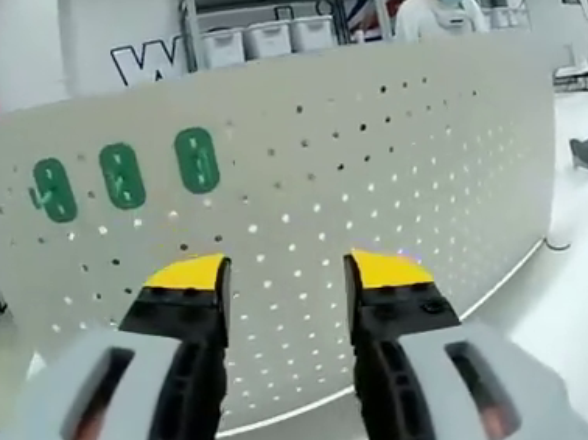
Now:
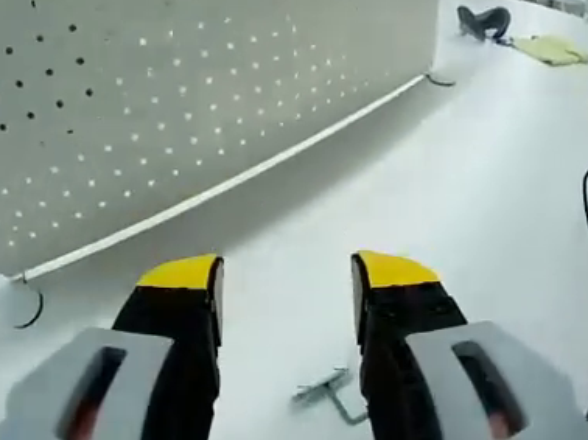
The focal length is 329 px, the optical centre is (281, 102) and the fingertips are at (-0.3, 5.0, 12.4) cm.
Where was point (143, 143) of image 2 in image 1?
[258, 340]
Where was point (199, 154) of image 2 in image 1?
[318, 348]
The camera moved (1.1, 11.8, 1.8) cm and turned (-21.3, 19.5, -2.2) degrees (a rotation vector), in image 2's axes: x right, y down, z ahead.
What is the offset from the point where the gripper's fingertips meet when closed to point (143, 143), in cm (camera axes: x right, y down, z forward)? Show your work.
Same point in image 1: (258, 340)
Lens distortion: too large to triangulate
Depth by eye ~ 26.6 cm
Right of the camera ~ -11.9 cm
Down from the camera ~ 3.6 cm
Offset = (right, down, depth) - fingertips = (-11.9, 3.6, 26.6) - (-0.3, 5.0, 12.4) = (-11.6, -1.4, 14.2) cm
Would closing now pinch that exact spot? no
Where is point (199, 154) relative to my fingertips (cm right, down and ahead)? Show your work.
Same point in image 1: (318, 348)
Lens distortion: too large to triangulate
Depth by eye ~ 30.9 cm
Right of the camera ~ -7.9 cm
Down from the camera ~ 5.0 cm
Offset = (right, down, depth) - fingertips = (-7.9, 5.0, 30.9) - (-0.3, 5.0, 12.4) = (-7.6, 0.0, 18.5) cm
Would closing now pinch that exact spot? no
